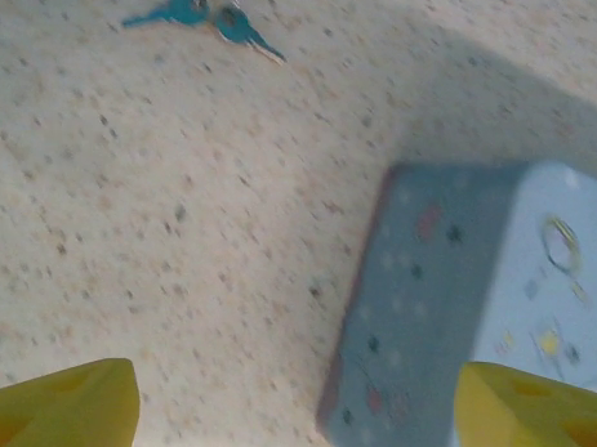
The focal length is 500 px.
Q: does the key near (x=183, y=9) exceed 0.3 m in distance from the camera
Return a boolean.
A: false
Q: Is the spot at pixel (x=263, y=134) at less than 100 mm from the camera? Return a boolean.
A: false
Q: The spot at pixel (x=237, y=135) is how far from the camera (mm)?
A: Around 187 mm.
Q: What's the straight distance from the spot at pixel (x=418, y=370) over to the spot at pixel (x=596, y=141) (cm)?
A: That's roughly 18.1 cm.
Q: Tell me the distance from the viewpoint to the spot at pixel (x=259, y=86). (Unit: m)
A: 0.188 m from the camera.
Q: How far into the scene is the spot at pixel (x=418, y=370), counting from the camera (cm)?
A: About 16.5 cm from the camera.
